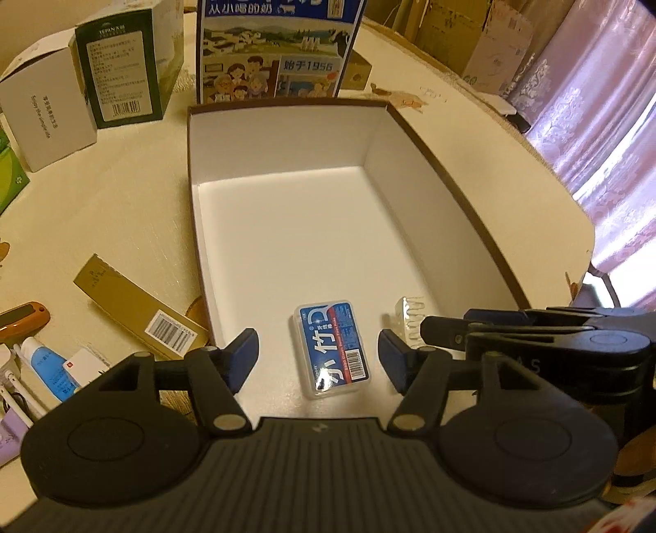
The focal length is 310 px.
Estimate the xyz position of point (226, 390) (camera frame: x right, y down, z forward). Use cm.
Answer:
(-2.5, 3.5, 7.4)

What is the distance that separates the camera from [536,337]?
10.5 cm

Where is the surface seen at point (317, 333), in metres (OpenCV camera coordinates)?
(-0.002, 0.064, 0.264)

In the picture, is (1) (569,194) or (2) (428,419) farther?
(1) (569,194)

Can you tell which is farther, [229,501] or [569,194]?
[569,194]

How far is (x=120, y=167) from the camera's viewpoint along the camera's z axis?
1.178ft

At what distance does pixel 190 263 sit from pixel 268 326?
110mm

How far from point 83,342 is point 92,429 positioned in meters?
0.274

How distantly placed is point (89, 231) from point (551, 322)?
1.526 ft

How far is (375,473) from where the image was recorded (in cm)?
4.6

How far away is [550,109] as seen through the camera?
3.658ft

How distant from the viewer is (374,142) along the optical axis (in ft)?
1.306

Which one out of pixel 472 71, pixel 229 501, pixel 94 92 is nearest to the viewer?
pixel 229 501

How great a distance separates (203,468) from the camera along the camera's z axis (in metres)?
0.045

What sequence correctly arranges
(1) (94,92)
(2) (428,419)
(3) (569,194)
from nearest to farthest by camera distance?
(2) (428,419) < (1) (94,92) < (3) (569,194)

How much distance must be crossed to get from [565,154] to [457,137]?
118.5cm

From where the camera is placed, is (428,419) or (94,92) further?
(94,92)

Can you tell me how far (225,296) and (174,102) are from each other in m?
0.396

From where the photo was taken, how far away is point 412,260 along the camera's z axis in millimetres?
369

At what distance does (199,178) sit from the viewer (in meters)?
0.357

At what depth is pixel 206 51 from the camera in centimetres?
31.3

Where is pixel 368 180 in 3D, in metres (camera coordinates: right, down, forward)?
(0.071, -0.117, 0.430)

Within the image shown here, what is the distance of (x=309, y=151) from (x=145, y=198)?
8.79 inches
